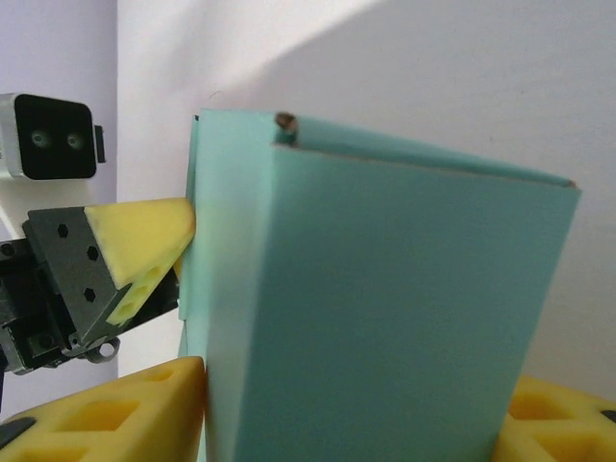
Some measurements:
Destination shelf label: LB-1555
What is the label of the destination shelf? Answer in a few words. LB-1555
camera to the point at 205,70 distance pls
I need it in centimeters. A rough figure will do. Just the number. 25
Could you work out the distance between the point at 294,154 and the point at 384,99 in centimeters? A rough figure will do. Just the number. 9
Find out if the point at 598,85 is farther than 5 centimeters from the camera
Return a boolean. true
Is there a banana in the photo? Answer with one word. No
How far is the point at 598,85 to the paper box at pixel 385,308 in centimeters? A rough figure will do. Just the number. 7
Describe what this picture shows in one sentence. A teal cardboard box is held between yellow gripper fingers, with another yellow-tipped gripper touching its left side in front of a pale surface.
